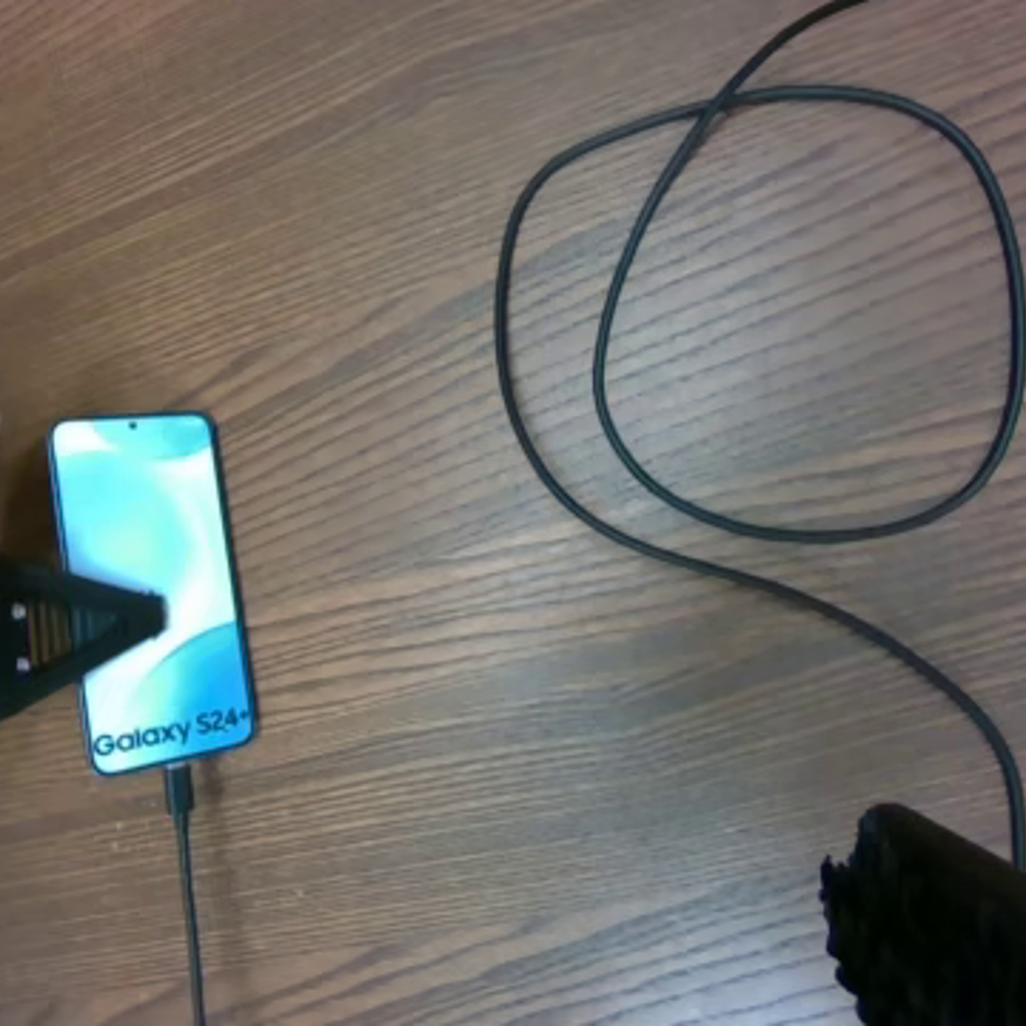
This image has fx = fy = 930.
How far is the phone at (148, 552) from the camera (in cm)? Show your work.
Actual span: about 16.2 cm
Opposite edges: (131, 415), (175, 759)
Apparent span = sqrt((175 - 131)^2 + (759 - 415)^2) = 347 px
Depth = focal length * actual span / apparent span = 930 * 16.2 / 347 = 43.4 cm
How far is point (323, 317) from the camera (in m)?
0.43
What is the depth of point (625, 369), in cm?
39.6
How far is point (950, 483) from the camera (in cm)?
36.3
